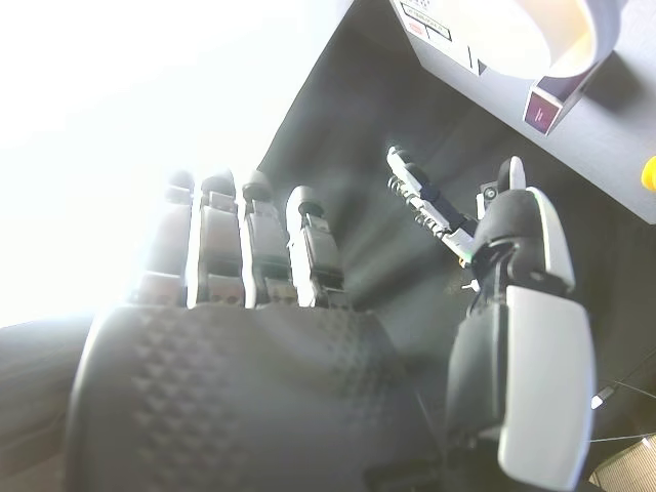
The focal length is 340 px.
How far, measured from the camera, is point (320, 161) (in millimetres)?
948

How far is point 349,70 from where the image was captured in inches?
34.33

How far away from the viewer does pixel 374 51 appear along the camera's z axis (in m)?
0.846

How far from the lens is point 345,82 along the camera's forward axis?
88.2 centimetres

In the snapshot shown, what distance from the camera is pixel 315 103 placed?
2.985ft

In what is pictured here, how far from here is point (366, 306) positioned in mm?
1017

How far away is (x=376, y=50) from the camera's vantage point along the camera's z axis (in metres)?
0.844

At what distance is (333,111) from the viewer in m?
0.907

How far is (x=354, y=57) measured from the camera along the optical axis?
2.824 ft

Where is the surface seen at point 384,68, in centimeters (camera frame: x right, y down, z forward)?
(11.6, -50.7, 84.8)

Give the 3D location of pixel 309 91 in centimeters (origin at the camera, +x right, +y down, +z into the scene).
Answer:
(-7.9, -47.8, 90.7)
